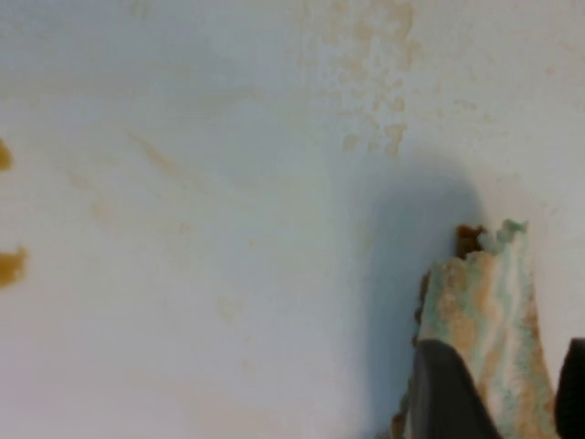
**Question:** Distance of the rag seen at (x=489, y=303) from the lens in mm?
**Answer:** Somewhere near 228 mm.

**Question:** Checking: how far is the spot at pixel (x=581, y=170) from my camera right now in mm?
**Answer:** Looks like 262 mm.

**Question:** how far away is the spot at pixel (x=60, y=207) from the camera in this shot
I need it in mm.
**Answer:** 254 mm, roughly.

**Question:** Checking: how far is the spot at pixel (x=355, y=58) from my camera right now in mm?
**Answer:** 257 mm, roughly.

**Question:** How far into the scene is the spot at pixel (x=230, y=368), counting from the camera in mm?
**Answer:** Maybe 255 mm.

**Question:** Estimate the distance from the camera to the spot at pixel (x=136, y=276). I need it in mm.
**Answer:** Depth: 254 mm.

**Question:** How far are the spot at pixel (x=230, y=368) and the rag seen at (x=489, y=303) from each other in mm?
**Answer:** 117 mm

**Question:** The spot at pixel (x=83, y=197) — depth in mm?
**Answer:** Around 254 mm.

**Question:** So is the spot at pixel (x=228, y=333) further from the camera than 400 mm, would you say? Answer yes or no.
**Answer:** no

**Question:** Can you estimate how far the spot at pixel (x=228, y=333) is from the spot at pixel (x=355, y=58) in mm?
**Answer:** My estimate is 141 mm.

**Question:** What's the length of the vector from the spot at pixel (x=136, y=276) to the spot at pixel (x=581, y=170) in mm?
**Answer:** They're about 213 mm apart.

